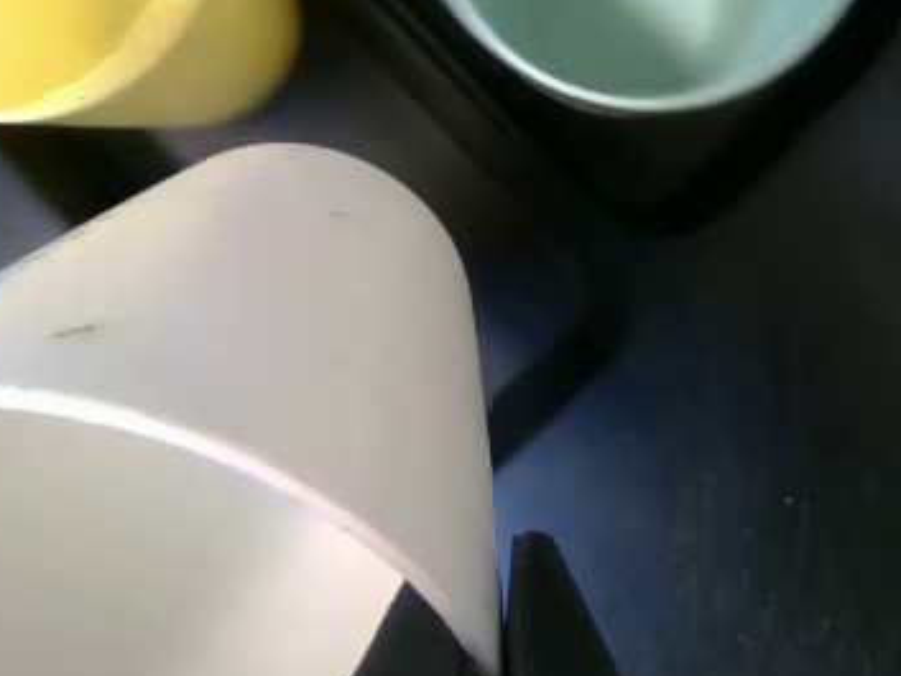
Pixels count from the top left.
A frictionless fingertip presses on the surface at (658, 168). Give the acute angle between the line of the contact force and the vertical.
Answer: 1 deg
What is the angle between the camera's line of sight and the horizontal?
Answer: 80 deg
